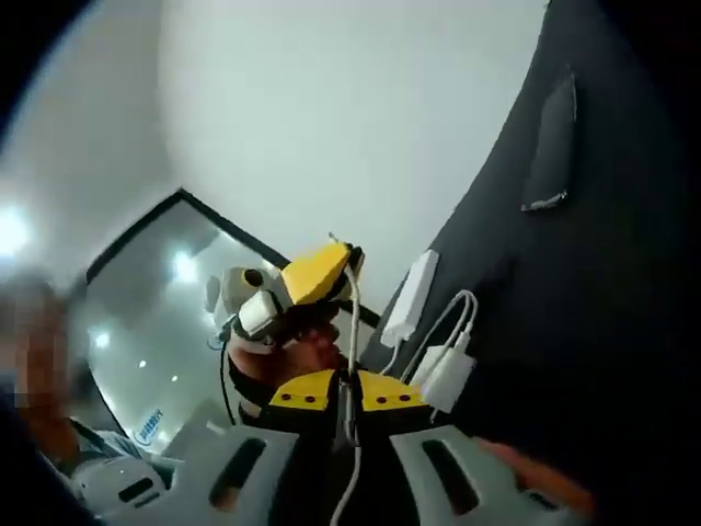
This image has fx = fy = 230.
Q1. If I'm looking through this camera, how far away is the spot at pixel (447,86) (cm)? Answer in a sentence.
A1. The estimated depth of the spot at pixel (447,86) from the camera is 37.7 centimeters.

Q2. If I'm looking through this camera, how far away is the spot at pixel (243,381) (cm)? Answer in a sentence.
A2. The estimated depth of the spot at pixel (243,381) from the camera is 19.1 centimeters.

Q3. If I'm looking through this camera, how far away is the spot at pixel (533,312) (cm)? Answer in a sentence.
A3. The estimated depth of the spot at pixel (533,312) from the camera is 10.7 centimeters.

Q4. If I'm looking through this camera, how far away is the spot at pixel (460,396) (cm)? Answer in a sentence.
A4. The estimated depth of the spot at pixel (460,396) from the camera is 13.2 centimeters.

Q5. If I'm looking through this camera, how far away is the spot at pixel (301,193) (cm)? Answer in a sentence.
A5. The estimated depth of the spot at pixel (301,193) from the camera is 82.5 centimeters.

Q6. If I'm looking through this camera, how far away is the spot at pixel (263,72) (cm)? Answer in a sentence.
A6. The estimated depth of the spot at pixel (263,72) from the camera is 53.1 centimeters.

